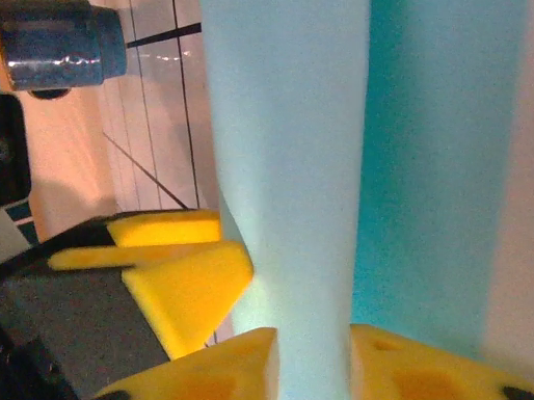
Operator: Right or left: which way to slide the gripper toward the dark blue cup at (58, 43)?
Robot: left
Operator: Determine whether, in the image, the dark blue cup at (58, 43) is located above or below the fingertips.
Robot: above
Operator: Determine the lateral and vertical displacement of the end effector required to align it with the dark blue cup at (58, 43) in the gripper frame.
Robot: left by 0.174 meters; up by 0.041 meters
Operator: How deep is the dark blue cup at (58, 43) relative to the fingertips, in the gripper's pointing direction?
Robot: around 0.235 meters
